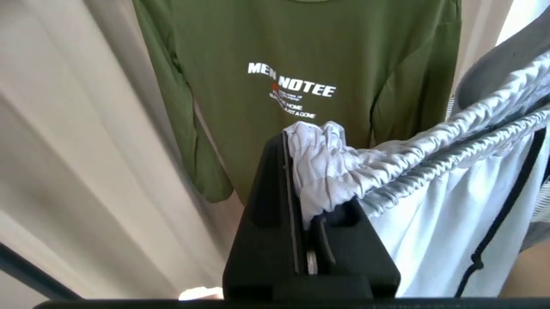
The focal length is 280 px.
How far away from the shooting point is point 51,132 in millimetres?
501

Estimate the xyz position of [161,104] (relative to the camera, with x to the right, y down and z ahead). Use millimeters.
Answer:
(-213, -92, 539)

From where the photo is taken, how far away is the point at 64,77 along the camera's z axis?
446mm

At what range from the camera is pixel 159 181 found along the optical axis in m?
0.561

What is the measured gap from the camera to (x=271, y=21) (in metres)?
0.369

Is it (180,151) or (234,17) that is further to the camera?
(180,151)

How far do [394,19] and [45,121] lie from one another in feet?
1.872

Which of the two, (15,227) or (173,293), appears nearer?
(15,227)

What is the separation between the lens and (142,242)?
75.9cm

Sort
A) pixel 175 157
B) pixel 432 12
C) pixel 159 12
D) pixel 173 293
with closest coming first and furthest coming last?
pixel 432 12
pixel 159 12
pixel 175 157
pixel 173 293

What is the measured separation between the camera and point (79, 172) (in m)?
0.568

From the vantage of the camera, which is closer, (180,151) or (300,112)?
(300,112)

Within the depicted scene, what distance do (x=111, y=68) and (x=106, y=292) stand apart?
0.588 meters

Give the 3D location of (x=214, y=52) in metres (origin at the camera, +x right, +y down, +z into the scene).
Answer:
(-0.089, -0.152, 0.428)

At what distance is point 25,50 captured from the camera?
1.350 ft

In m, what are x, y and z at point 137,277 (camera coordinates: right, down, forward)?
(-0.379, 0.355, 0.782)

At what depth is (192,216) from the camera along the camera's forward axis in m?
0.646

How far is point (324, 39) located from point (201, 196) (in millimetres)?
493

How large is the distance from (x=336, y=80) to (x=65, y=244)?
61.9cm

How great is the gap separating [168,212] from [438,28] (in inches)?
23.66

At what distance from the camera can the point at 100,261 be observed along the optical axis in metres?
0.658

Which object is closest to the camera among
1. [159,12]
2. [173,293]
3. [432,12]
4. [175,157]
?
[432,12]

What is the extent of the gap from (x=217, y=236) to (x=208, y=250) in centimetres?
4.7
